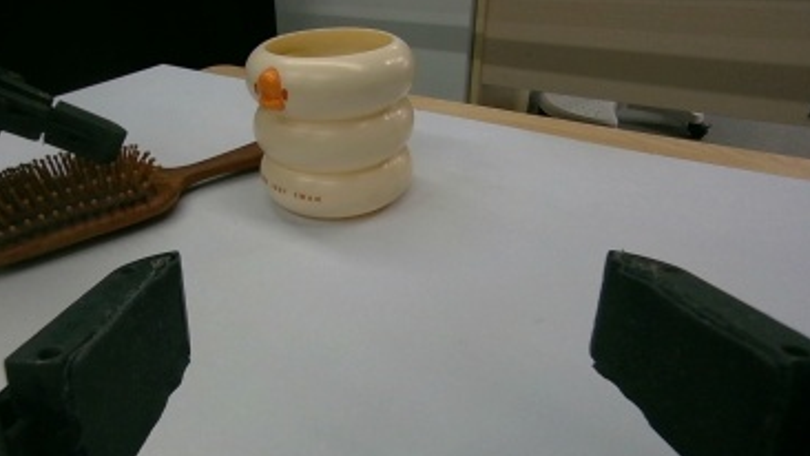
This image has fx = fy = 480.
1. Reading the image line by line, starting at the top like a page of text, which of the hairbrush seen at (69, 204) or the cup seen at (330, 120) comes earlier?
the cup
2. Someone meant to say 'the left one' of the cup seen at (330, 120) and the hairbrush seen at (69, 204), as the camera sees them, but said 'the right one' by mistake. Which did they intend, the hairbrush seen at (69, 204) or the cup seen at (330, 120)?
the hairbrush
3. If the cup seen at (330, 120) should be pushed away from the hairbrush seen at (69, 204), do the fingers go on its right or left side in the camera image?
left
